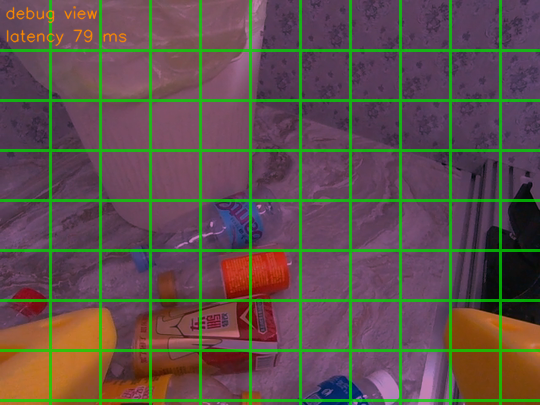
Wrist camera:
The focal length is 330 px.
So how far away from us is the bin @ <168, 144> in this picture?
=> 0.361 metres.
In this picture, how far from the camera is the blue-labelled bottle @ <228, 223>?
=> 0.415 metres from the camera.
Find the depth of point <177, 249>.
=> Roughly 0.405 metres from the viewpoint.
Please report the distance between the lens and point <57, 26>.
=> Looks like 0.254 metres.
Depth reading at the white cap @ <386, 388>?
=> The camera is 0.305 metres from the white cap @ <386, 388>.
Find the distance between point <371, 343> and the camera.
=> Point <371, 343> sits about 0.382 metres away.
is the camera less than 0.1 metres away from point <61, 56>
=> no
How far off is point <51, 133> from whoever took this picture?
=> Close to 0.609 metres.
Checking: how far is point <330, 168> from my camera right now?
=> The camera is 0.615 metres from point <330, 168>.
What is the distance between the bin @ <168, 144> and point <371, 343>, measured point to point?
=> Best guess: 0.322 metres.
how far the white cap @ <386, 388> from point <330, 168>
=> About 0.390 metres.
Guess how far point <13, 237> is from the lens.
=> Depth: 0.453 metres.
